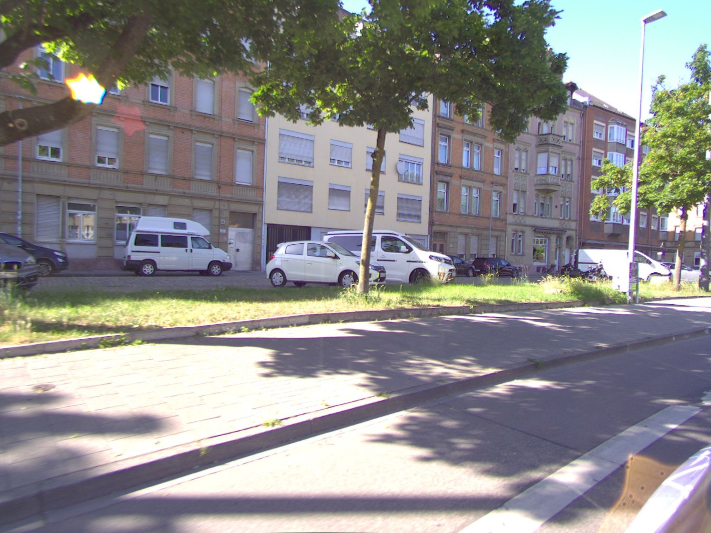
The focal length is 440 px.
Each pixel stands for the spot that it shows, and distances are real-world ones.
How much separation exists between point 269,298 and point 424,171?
25781 mm

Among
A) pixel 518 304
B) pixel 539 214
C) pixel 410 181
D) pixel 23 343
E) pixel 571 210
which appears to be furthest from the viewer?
pixel 571 210

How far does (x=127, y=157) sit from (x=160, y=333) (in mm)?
18122

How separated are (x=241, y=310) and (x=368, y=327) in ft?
7.22

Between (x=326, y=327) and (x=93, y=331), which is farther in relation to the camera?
(x=326, y=327)

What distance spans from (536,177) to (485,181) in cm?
666

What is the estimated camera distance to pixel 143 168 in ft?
69.5

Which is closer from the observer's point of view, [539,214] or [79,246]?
[79,246]

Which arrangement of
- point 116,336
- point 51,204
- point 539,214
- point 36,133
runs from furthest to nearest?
point 539,214
point 51,204
point 36,133
point 116,336

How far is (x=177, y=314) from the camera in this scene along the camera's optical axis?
6.69 m

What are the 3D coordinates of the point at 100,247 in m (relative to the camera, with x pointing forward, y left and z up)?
(20.21, 12.17, 0.89)

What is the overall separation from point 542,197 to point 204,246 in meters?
32.8

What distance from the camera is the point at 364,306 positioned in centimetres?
879

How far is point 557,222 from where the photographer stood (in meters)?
42.7

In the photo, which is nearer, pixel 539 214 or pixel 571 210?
pixel 539 214

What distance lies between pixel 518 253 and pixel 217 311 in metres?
37.0

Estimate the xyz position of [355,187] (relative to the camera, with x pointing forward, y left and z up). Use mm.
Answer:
(29177, 20, 5031)

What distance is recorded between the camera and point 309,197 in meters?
27.1

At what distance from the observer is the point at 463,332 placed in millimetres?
7863

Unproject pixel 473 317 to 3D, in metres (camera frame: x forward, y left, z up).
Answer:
(9.30, -2.40, -1.02)

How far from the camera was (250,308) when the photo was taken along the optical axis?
7754mm

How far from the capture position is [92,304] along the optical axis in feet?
23.1

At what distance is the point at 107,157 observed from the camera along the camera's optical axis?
20466 millimetres
